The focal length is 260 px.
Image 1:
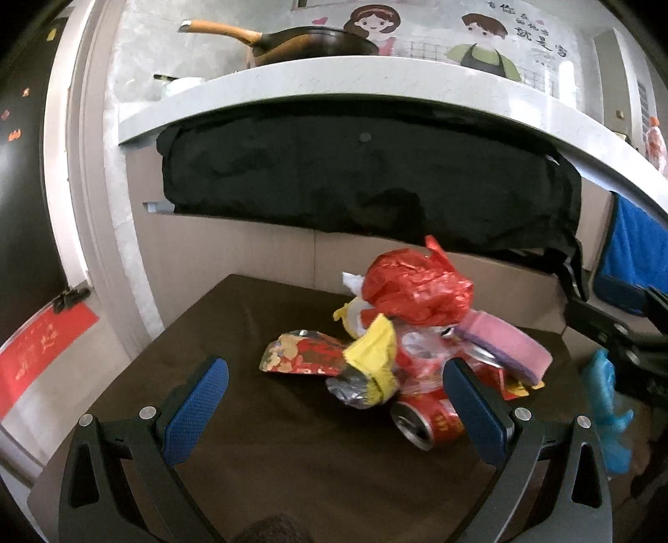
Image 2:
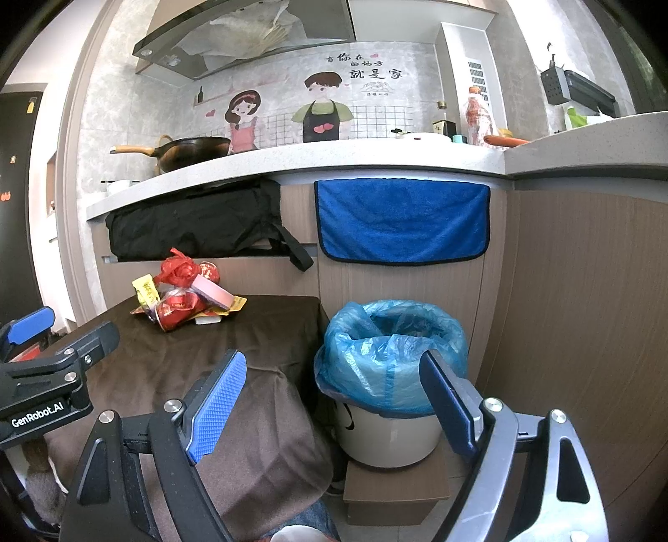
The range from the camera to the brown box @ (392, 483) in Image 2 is 37.0 centimeters.
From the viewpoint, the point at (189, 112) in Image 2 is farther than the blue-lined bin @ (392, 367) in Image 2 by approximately 68.0 centimeters.
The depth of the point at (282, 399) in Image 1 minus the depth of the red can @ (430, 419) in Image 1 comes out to 6.8 centimeters.
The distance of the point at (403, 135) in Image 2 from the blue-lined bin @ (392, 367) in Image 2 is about 53.4 centimeters.
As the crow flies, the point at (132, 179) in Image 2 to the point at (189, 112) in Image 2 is 48.8 centimeters.
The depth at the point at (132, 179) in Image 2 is 84.6 centimeters.
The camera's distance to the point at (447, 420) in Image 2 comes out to 7.6 centimeters.
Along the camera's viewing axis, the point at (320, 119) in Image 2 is 93.8 centimeters out.
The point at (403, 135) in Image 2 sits 54.2 centimeters from the camera.
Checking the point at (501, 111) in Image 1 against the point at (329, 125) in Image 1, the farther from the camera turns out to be the point at (329, 125) in Image 1.
